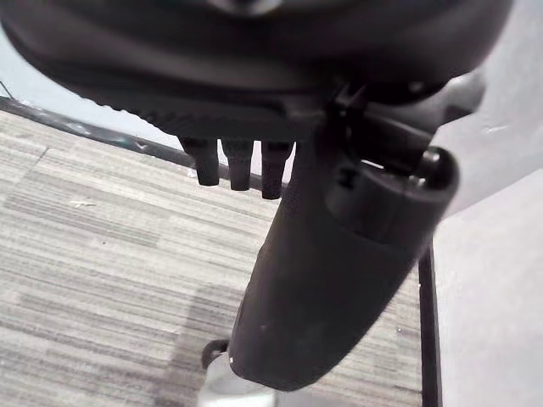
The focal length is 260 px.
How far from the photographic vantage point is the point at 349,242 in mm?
70

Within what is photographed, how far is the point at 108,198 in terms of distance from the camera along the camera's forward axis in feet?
2.14

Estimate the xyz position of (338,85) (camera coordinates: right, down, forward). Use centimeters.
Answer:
(1.4, -2.6, 5.3)

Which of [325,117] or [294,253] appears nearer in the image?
[325,117]

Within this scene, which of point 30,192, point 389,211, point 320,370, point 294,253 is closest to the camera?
point 389,211

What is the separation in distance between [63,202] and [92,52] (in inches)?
29.49

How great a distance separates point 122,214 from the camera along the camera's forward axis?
64.0 cm

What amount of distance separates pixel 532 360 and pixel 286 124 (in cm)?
62.5

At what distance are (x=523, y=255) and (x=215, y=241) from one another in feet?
2.15

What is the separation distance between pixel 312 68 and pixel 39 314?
0.70 m

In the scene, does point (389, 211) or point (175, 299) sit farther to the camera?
point (175, 299)

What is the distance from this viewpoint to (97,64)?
48 millimetres

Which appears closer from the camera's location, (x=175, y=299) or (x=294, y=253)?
(x=294, y=253)

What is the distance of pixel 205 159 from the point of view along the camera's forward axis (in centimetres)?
12.0

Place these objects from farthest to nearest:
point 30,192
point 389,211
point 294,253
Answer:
point 30,192
point 294,253
point 389,211

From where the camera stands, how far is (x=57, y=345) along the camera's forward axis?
1.607 ft

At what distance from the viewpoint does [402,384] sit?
0.60 meters

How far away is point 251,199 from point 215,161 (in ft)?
2.03

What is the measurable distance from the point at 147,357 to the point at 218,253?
0.839 feet

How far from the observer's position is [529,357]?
427mm

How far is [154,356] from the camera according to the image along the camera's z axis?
20.40 inches

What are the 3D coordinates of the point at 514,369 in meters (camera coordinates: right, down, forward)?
(0.429, 0.279, 0.444)

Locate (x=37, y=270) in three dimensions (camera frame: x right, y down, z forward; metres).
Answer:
(-0.501, 0.126, 0.542)
